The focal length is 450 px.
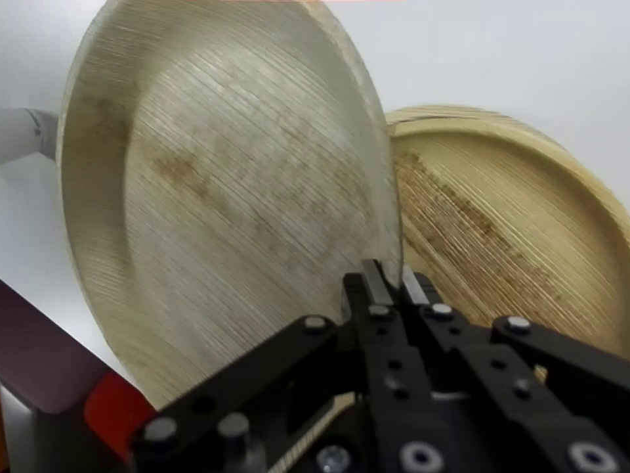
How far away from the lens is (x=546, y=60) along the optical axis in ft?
0.918

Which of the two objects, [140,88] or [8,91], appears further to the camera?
[8,91]

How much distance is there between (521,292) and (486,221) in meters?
0.052

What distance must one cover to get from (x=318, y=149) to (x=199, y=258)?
0.100 m

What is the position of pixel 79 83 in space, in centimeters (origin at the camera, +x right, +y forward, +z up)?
(-12.2, 22.7, 7.9)

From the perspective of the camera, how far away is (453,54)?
0.302 m

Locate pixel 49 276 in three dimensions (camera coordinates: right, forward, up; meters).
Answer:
(-0.394, 0.649, -0.059)

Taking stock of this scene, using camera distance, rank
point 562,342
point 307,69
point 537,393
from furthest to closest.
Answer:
point 307,69, point 562,342, point 537,393

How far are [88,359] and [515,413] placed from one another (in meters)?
0.838

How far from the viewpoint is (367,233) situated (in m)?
0.194

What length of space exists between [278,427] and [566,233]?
237 millimetres

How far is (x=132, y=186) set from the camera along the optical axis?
26.5cm

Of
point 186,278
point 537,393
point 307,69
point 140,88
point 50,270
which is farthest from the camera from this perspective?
point 50,270

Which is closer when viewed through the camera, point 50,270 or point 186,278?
point 186,278

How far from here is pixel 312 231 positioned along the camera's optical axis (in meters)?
0.214

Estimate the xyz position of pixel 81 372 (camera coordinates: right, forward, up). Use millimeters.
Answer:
(-409, 771, -238)

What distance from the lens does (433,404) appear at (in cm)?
8.4

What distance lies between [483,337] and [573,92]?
0.227 meters

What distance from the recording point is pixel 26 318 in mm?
830

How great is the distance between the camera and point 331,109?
0.193 metres

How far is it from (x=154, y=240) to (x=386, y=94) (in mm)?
194

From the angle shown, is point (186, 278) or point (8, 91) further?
point (8, 91)

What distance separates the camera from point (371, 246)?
193 millimetres
